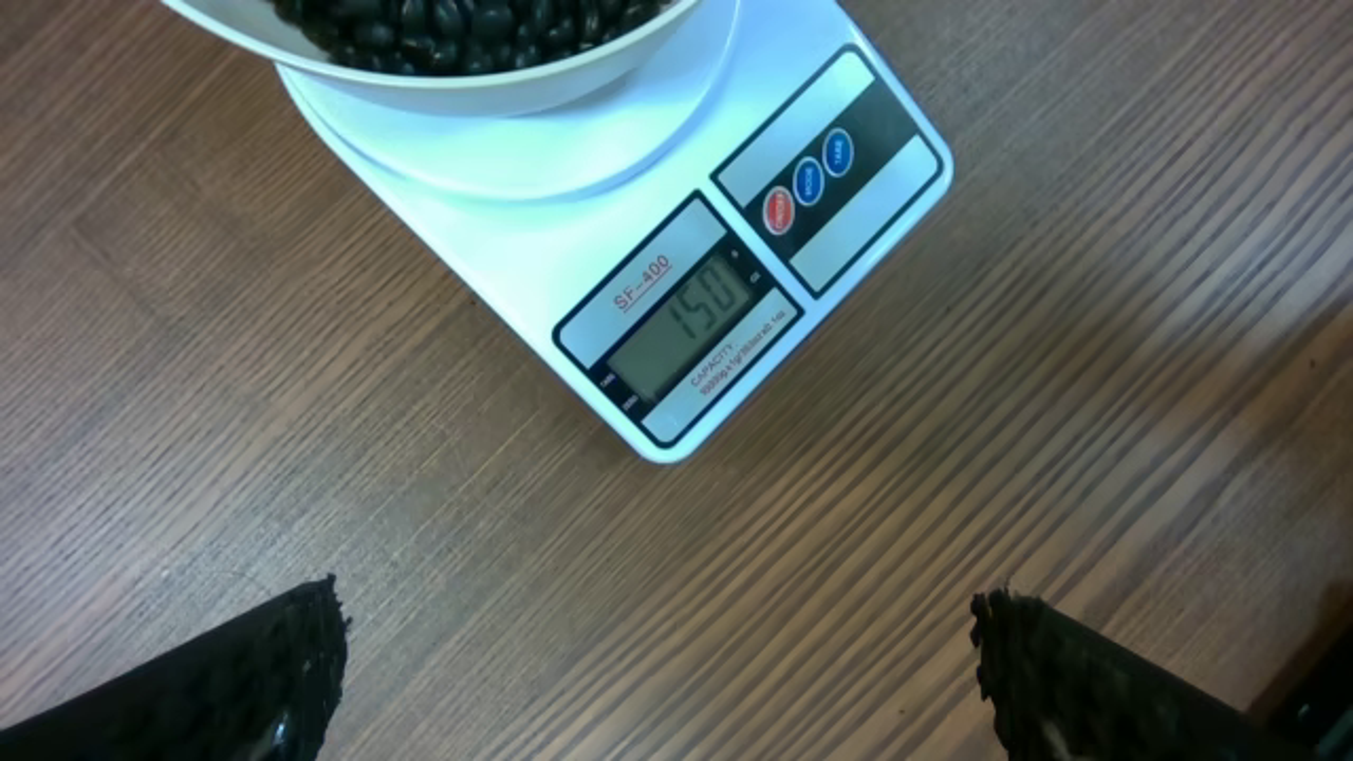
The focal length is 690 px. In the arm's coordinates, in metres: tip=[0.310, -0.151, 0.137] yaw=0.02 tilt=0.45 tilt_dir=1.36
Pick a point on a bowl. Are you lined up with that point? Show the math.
Bowl: pixel (538, 87)
Spot straight below the gripper: (630, 469)
Error right in the image: about -0.024 m
Error up in the image: about 0.095 m
Image right, in the arm's axes = (cos(yaw), sin(yaw)) = (cos(0.02), sin(0.02)) = (1.000, 0.020)
Image up, in the arm's axes = (-sin(yaw), cos(yaw)) = (-0.020, 1.000)
Move = error right * image right + error up * image up = -0.024 * (1.000, 0.020) + 0.095 * (-0.020, 1.000) = (-0.026, 0.095) m
New position = tip + move = (0.310, -0.151) + (-0.026, 0.095) = (0.284, -0.056) m
Distance to move = sqrt((-0.026)^2 + 0.095^2) = 0.098 m
Lined up (within 0.02 m)? 0.098 >= 0.02, so no
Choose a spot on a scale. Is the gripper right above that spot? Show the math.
Scale: pixel (664, 218)
Spot straight below the gripper: (630, 469)
Error right in the image: about 0.010 m
Error up in the image: about 0.084 m
Image right, in the arm's axes = (cos(yaw), sin(yaw)) = (cos(0.02), sin(0.02)) = (1.000, 0.020)
Image up, in the arm's axes = (-sin(yaw), cos(yaw)) = (-0.020, 1.000)
Move = error right * image right + error up * image up = 0.010 * (1.000, 0.020) + 0.084 * (-0.020, 1.000) = (0.008, 0.084) m
New position = tip + move = (0.310, -0.151) + (0.008, 0.084) = (0.318, -0.067) m
Distance to move = sqrt(0.008^2 + 0.084^2) = 0.084 m
Lined up (within 0.02 m)? 0.084 >= 0.02, so no
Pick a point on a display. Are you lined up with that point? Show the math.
Display: pixel (692, 318)
Spot straight below the gripper: (630, 469)
Error right in the image: about 0.019 m
Error up in the image: about 0.053 m
Image right, in the arm's axes = (cos(yaw), sin(yaw)) = (cos(0.02), sin(0.02)) = (1.000, 0.020)
Image up, in the arm's axes = (-sin(yaw), cos(yaw)) = (-0.020, 1.000)
Move = error right * image right + error up * image up = 0.019 * (1.000, 0.020) + 0.053 * (-0.020, 1.000) = (0.018, 0.053) m
New position = tip + move = (0.310, -0.151) + (0.018, 0.053) = (0.328, -0.098) m
Distance to move = sqrt(0.018^2 + 0.053^2) = 0.056 m
Lined up (within 0.02 m)? 0.056 >= 0.02, so no
